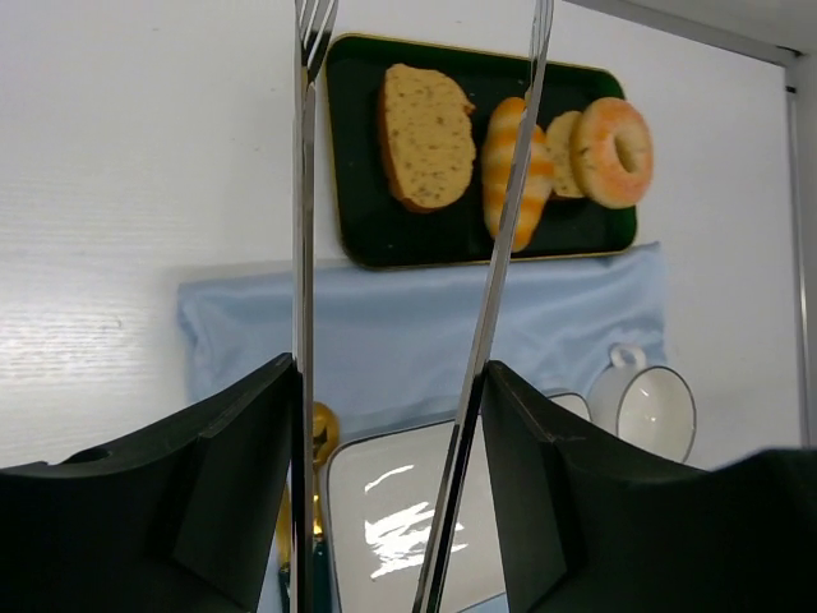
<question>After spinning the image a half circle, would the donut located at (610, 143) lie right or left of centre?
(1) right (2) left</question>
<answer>2</answer>
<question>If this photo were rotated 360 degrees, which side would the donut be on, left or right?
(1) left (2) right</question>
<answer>2</answer>
